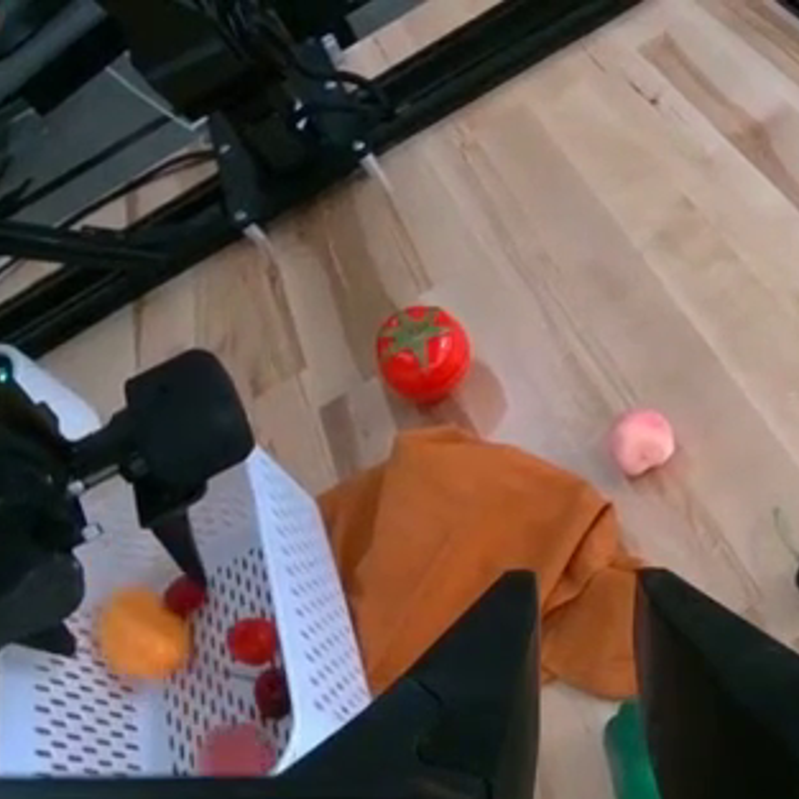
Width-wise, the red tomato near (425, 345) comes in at 52 millimeters.
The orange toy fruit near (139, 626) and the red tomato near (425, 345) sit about 213 millimeters from each other.
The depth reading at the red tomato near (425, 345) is 466 millimeters.
